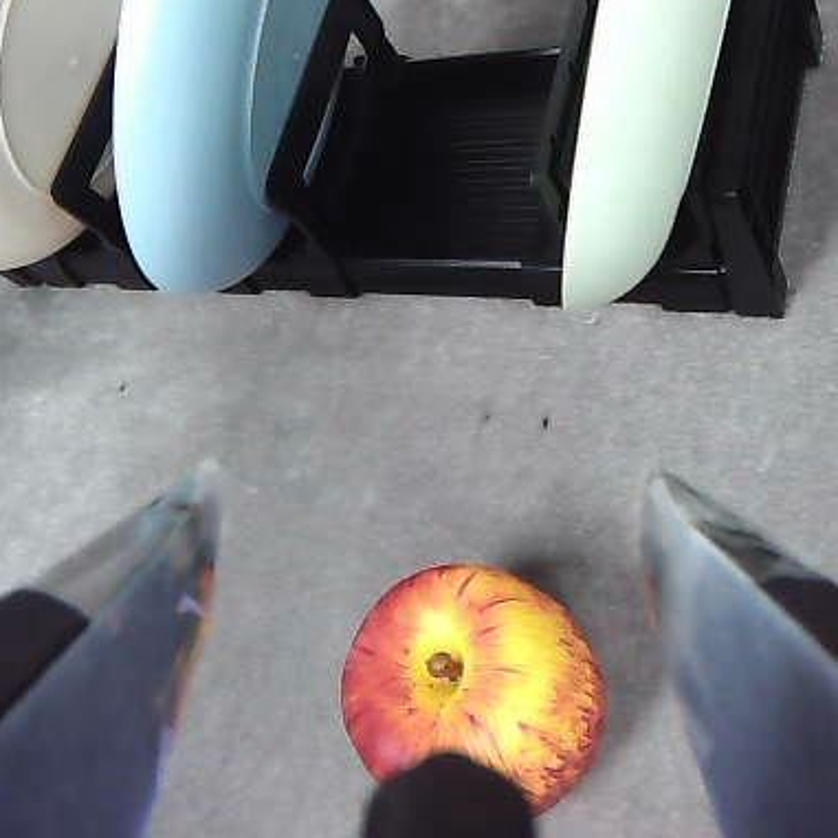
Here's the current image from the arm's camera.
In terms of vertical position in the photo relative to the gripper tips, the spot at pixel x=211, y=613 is further down.
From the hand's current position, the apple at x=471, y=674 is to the right.
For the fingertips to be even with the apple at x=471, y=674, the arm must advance 10.0 centimeters.
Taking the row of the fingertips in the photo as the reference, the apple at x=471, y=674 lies below it.
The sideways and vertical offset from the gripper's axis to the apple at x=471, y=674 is 1.1 centimeters right and 11.8 centimeters down.
